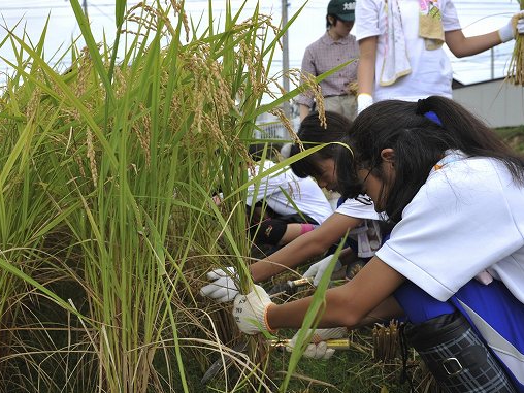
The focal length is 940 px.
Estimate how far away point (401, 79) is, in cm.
226.8
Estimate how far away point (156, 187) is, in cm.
140.8
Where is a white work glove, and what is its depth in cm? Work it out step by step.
Position in the image: (317, 341)
Opposite edges: (286, 349), (345, 335)
Apparent span = sqrt((345 - 286)^2 + (349 - 335)^2) = 61 px
Actual span ≈ 11.9 cm
Distance from the camera = focal length * actual span / apparent span = 940 * 11.9 / 61 = 183.4 cm
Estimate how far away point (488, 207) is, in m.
1.491
